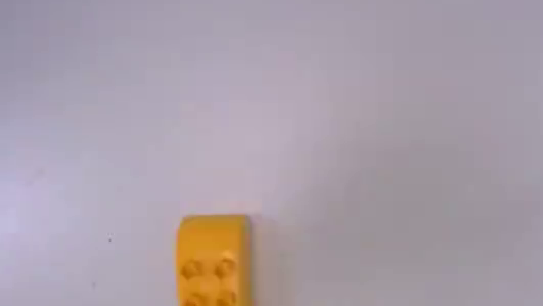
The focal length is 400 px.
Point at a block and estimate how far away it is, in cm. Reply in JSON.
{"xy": [212, 257], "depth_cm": 18.6}
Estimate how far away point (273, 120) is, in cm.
19.7
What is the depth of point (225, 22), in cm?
19.3
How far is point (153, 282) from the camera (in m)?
0.210
